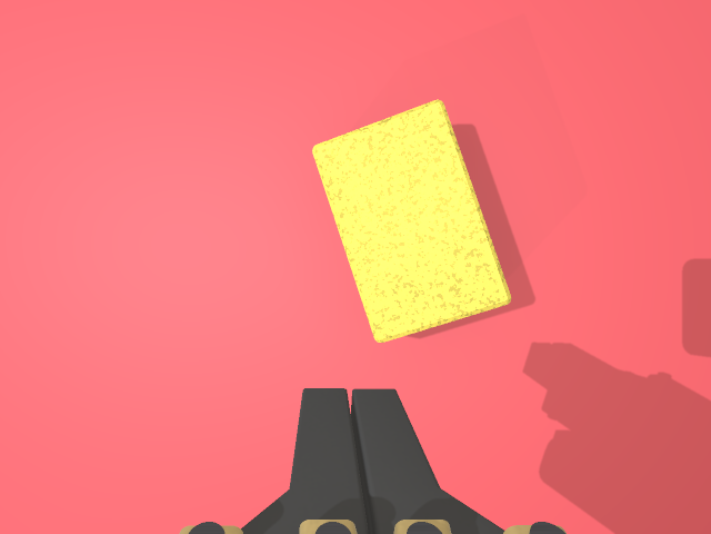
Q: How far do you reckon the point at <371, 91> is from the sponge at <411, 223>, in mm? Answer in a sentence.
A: The direct distance between the point at <371, 91> and the sponge at <411, 223> works out to 82 mm.
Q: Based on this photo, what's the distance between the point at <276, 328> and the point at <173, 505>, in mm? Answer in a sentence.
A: The Euclidean distance from the point at <276, 328> to the point at <173, 505> measures 112 mm.
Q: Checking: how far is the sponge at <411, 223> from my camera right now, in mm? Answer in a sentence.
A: From where the picture was taken, the sponge at <411, 223> is about 201 mm away.
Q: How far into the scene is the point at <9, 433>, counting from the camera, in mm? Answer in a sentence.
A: The range from the camera to the point at <9, 433> is 249 mm.
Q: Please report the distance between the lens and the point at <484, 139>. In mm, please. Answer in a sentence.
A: Relative to the camera, the point at <484, 139> sits at a depth of 237 mm.
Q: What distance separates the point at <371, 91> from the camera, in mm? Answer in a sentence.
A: Along the camera's viewing axis, the point at <371, 91> is 239 mm out.
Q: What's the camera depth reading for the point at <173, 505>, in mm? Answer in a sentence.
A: From where the picture was taken, the point at <173, 505> is about 244 mm away.
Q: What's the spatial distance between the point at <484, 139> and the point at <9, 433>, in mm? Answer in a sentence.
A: Going straight from the point at <484, 139> to the point at <9, 433> covers 306 mm.
